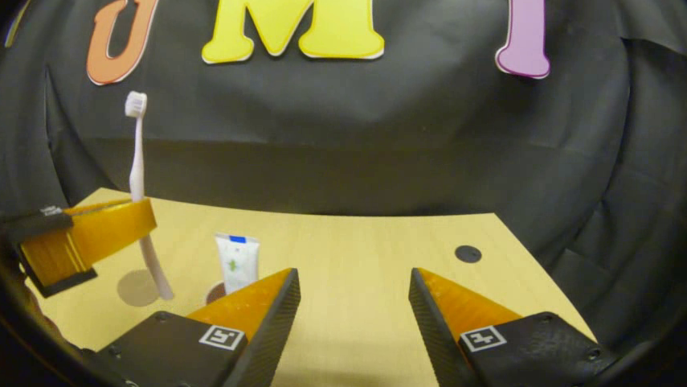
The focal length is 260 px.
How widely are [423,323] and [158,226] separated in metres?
0.576

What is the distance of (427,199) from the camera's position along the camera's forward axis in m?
0.570

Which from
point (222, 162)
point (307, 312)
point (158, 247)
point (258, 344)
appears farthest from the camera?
point (222, 162)

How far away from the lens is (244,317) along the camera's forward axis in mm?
95

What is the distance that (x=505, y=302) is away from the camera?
1.094ft

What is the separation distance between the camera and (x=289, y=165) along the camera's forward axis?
52.3 centimetres

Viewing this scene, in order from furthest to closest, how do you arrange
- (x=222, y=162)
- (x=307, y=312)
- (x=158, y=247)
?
(x=222, y=162)
(x=158, y=247)
(x=307, y=312)

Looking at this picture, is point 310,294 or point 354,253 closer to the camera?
point 310,294

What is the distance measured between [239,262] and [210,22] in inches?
20.39

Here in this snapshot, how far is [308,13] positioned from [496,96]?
0.409 metres

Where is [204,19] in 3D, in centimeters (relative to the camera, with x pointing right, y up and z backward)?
(-30.2, 39.7, -36.8)

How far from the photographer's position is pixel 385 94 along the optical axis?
1.418 ft

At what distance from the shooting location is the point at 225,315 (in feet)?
0.306

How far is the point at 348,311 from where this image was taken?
34.5 cm

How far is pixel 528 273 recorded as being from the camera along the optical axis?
15.22 inches

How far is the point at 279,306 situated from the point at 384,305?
0.296 m

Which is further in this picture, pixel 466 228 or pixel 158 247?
pixel 466 228

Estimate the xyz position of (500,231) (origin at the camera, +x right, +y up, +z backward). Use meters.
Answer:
(0.366, -0.112, -0.527)

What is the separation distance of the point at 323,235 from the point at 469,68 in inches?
18.45

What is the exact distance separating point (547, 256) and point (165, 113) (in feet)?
3.903

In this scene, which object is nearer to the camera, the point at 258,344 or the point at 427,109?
the point at 258,344

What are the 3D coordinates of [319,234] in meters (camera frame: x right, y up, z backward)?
(-0.049, -0.096, -0.527)

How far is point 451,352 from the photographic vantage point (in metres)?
0.070
